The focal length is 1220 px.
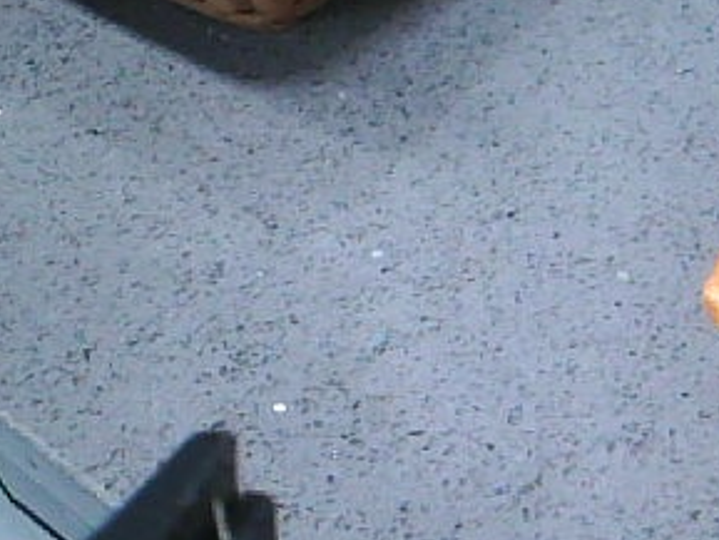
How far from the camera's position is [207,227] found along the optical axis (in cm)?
42.1

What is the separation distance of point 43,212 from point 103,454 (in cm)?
10.5

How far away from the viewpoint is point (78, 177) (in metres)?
0.446

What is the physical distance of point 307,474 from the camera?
35.5cm

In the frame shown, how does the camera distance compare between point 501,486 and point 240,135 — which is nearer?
point 501,486

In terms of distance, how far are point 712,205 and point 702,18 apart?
9.7cm

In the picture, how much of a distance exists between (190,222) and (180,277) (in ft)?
0.078

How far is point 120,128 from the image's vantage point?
459mm

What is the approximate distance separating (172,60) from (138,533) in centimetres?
40.2

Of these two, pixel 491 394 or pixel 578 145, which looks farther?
pixel 578 145

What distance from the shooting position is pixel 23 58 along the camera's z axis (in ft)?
1.616

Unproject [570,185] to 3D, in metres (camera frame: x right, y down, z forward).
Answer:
(0.072, -0.028, 0.410)

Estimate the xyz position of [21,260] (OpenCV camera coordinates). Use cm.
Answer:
(-11.2, -0.4, 42.4)

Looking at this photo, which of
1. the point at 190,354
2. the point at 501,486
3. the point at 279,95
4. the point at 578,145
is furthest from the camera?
the point at 279,95

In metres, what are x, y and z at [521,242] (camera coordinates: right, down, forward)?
(0.053, -0.009, 0.397)

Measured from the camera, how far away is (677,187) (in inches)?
15.83

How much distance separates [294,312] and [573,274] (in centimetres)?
8.9

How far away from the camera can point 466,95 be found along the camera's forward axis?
444mm

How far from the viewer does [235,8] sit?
46.2 cm

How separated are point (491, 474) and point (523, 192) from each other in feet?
0.350

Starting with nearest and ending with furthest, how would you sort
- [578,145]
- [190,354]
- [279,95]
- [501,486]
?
[501,486] → [190,354] → [578,145] → [279,95]

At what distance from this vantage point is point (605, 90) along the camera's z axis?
1.431ft

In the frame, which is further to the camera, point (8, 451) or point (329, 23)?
point (329, 23)
